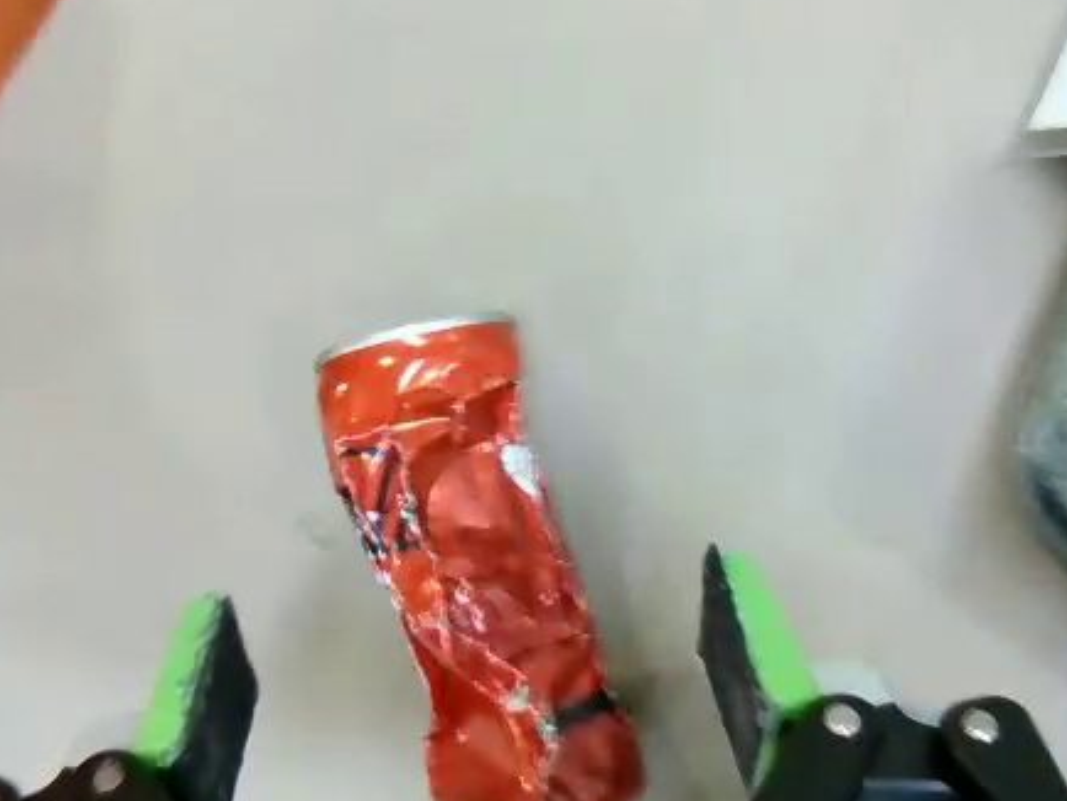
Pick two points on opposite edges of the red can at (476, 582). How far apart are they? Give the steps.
Actual size ~ 4.1 cm
Edges: (397, 605), (570, 555)
Size in the image = sqrt((570 - 397)**2 + (605 - 555)**2) = 180 px
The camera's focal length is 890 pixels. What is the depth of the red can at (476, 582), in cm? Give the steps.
Distance = focal length * actual size / size in the image = 890 * 4.1 / 180 = 20.3 cm
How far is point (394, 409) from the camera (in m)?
0.193
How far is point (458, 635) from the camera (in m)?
0.193
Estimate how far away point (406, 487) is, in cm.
19.4
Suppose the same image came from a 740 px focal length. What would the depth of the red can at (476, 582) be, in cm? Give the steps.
Distance = focal length * actual size / size in the image = 740 * 4.1 / 180 = 16.9 cm
